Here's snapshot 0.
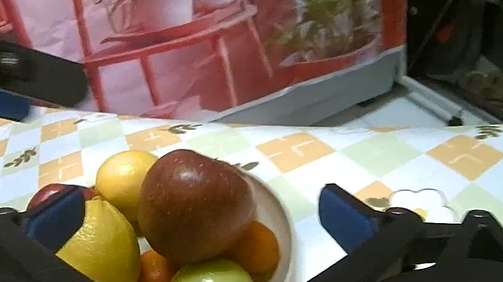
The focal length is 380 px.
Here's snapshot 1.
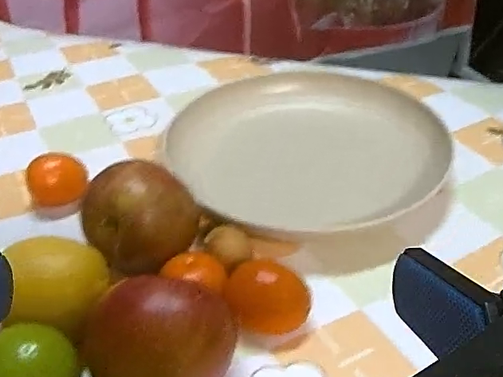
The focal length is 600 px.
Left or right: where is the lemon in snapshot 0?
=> left
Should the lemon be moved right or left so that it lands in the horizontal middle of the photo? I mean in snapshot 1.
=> right
